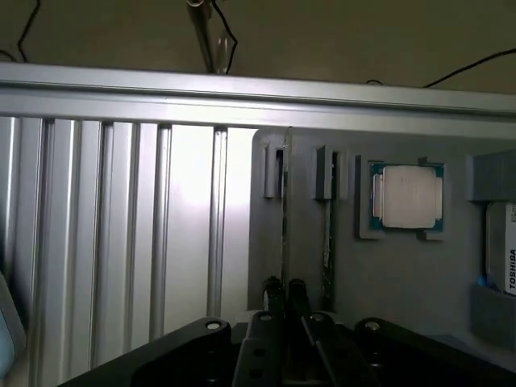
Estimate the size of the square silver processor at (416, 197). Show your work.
Physical size ≈ 4.7 cm
Endpoints: (373, 197), (442, 197)
Size in pixels = 442 - 373 = 69 px
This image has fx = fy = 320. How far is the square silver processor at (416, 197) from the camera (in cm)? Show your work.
Depth = focal length × physical size / size in pixels = 320 × 4.7 / 69 = 21.8 cm
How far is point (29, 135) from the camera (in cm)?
21.6
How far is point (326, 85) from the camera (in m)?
0.230
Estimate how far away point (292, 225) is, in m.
0.213
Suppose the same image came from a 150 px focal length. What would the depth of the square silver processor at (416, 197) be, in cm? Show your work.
Depth = focal length × physical size / size in pixels = 150 × 4.7 / 69 = 10.2 cm
